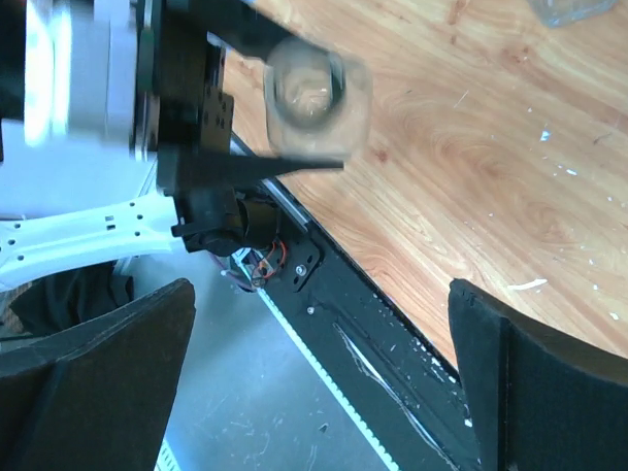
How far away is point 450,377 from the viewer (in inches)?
17.22

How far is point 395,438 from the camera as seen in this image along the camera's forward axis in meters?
0.47

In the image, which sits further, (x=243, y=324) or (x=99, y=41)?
(x=243, y=324)

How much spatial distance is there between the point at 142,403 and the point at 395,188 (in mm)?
412

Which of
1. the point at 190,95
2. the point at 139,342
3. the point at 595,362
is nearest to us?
the point at 595,362

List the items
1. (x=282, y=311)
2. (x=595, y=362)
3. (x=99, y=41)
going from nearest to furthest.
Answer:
(x=595, y=362), (x=99, y=41), (x=282, y=311)

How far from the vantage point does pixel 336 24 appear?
21.93 inches

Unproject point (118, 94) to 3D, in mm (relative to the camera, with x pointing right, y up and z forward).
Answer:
(-73, 53, 169)

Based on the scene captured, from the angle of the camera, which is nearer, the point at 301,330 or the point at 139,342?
the point at 139,342

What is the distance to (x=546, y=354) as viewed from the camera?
81 millimetres

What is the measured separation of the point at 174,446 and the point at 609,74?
2.521 ft

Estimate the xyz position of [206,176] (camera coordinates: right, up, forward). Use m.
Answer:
(-0.054, 0.030, 0.227)

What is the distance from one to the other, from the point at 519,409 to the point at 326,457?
0.49 m

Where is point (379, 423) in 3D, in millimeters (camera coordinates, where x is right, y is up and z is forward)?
(73, -206, 483)

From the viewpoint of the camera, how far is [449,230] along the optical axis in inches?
17.56

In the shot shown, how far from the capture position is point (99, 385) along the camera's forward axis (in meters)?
0.09

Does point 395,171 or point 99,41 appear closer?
point 99,41

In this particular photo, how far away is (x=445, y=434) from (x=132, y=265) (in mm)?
636

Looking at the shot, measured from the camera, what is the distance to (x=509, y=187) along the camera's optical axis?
408 mm

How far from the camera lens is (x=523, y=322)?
3.96 inches

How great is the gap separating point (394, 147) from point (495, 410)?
0.42 metres

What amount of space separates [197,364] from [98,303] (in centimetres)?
25.1

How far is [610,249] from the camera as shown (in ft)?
1.15
